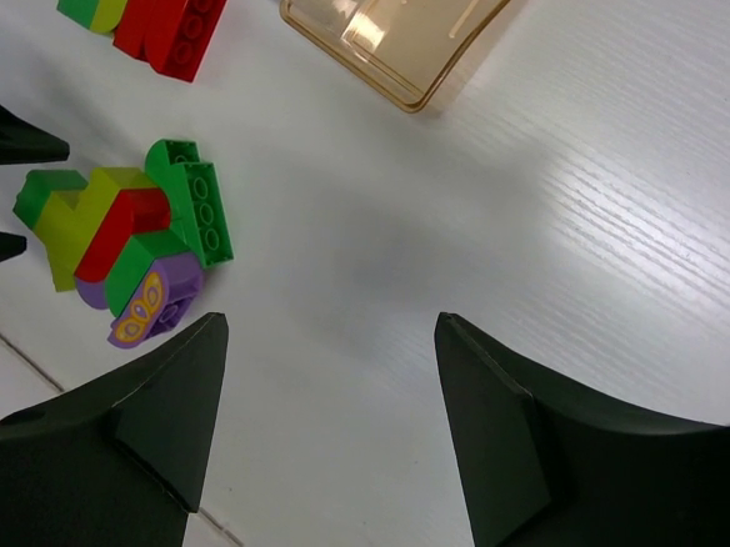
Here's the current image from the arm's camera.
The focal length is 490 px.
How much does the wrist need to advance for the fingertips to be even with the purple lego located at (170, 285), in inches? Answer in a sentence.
The axial distance from the jaws to the purple lego located at (170, 285) is 3.1 inches.
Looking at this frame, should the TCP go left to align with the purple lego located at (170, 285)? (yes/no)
yes
